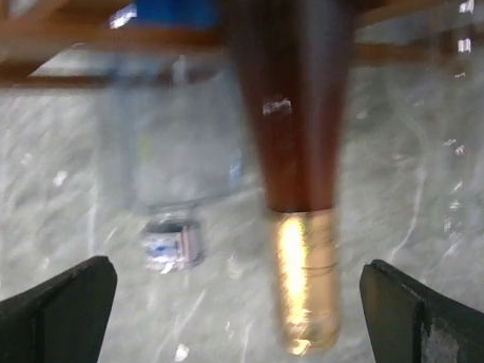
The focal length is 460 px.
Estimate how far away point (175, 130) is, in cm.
32.1
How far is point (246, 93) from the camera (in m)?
0.17
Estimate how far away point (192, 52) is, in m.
0.19
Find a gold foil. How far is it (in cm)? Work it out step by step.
Pixel: (304, 230)
Endpoints: (277, 284), (337, 281)
Size in pixels = √((337 - 277)² + (284 - 281)²) = 60 px
Physical size ≈ 2.5 cm
Depth = focal length · physical size / size in pixels = 460 · 2.5 / 60 = 19.2 cm
